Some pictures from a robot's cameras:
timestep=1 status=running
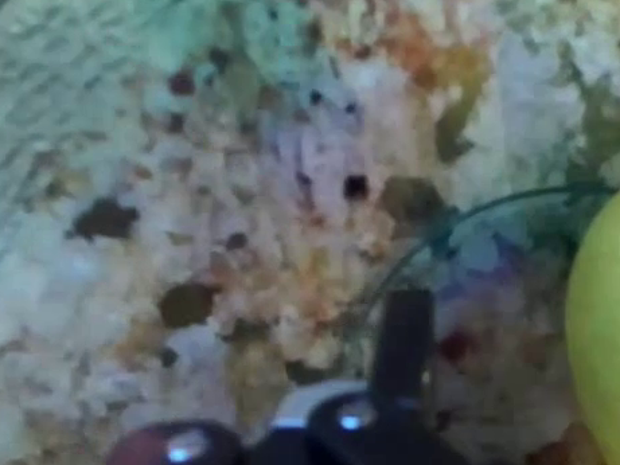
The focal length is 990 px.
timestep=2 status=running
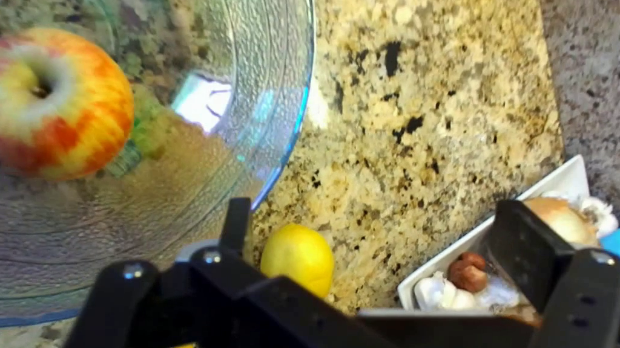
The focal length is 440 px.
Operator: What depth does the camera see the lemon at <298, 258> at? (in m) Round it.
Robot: It's roughly 0.33m from the lens.
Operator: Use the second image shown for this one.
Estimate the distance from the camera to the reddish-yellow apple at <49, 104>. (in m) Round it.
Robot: About 0.22m from the camera.
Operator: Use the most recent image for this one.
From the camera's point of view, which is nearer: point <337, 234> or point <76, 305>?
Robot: Point <76, 305> is closer.
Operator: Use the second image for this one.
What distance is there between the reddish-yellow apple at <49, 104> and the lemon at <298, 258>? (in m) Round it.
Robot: Close to 0.19m.
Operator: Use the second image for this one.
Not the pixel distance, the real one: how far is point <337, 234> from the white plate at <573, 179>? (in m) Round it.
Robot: The distance is about 0.29m.
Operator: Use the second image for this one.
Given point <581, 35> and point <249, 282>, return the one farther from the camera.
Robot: It would be point <581, 35>.
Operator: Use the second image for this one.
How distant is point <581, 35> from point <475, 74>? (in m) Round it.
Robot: Just about 0.11m.
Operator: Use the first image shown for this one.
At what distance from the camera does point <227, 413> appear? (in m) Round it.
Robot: 0.20m.
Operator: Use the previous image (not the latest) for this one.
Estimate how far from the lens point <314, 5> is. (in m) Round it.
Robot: Close to 0.18m.
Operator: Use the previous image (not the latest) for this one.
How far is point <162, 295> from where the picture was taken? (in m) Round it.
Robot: The camera is 0.20m from point <162, 295>.
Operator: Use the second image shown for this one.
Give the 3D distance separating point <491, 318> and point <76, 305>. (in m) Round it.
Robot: Approximately 0.21m.
